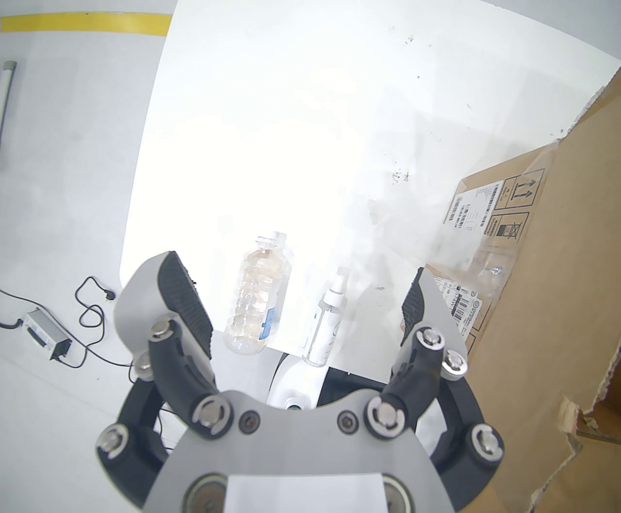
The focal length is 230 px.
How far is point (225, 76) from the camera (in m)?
0.337
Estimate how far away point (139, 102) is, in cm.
97.3
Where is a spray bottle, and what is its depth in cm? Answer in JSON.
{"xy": [327, 325], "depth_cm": 33.3}
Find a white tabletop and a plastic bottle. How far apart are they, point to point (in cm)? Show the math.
White tabletop: at (292, 121), depth ≈ 33.6 cm
Plastic bottle: at (257, 301), depth ≈ 37.9 cm
Gap across the image ≈ 27.9 cm
Depth gap = 37.9 - 33.6 = 4.3 cm
Straight-line distance = sqrt(gap across the image^2 + depth gap^2) = sqrt(27.9^2 + 4.3^2) = 28.2 cm
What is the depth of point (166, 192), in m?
0.370
